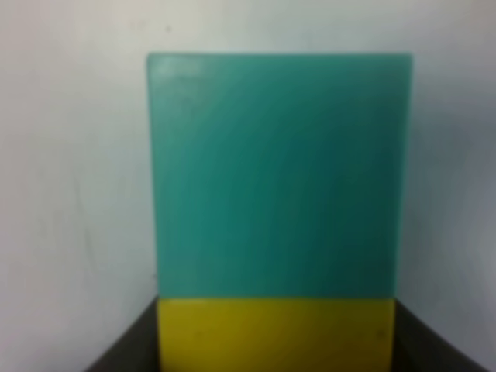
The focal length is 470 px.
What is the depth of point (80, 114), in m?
0.109
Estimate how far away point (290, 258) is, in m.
0.089
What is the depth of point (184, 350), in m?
0.093
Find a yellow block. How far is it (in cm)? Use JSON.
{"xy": [212, 335], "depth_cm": 9.2}
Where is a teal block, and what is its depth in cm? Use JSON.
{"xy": [277, 151], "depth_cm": 8.4}
